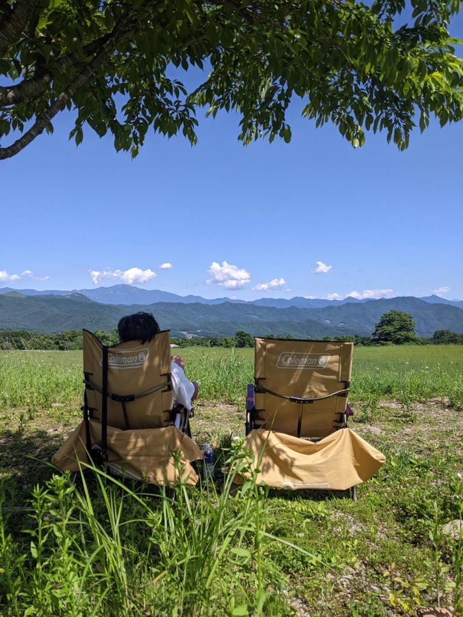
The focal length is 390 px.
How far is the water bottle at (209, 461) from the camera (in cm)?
331.8
